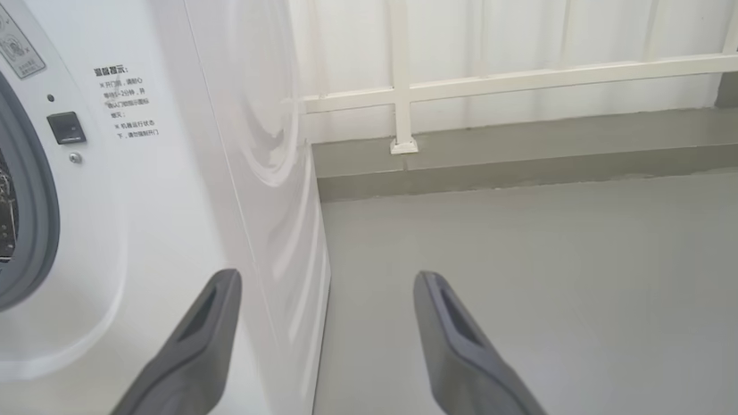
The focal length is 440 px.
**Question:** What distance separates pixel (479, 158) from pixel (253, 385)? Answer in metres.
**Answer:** Straight line: 0.931 metres.

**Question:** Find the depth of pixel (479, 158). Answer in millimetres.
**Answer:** 1189 millimetres from the camera.

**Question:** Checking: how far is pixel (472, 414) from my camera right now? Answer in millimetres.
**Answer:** It's about 75 millimetres away.

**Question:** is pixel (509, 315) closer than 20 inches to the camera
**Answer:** Nope.

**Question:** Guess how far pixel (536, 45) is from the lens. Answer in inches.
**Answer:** It's about 46.7 inches away.

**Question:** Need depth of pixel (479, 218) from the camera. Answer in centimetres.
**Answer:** Approximately 105.3 centimetres.

